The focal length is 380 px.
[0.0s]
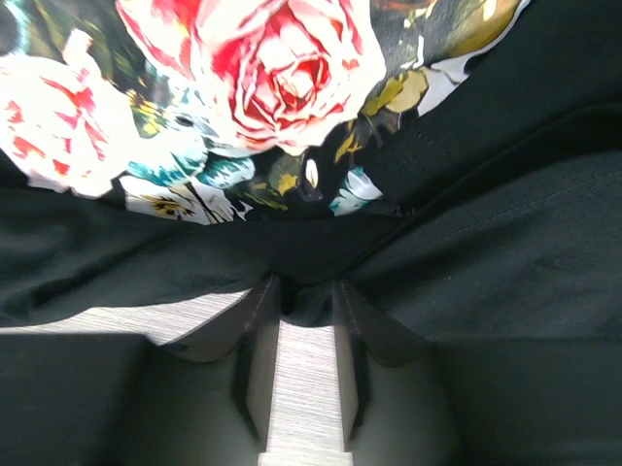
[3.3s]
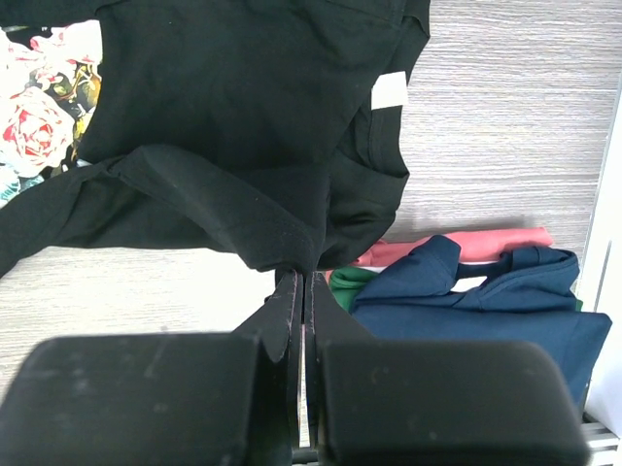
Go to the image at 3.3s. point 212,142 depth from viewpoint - 316 mm
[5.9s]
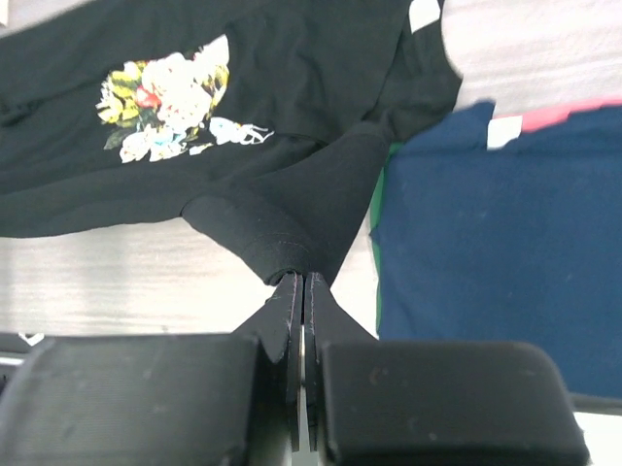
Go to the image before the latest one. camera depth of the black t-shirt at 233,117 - 313 mm
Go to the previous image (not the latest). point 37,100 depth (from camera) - 292 mm
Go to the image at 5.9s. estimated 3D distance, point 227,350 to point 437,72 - 417 mm
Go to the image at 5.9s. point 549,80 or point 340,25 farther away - point 340,25
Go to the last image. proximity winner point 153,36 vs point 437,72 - point 437,72
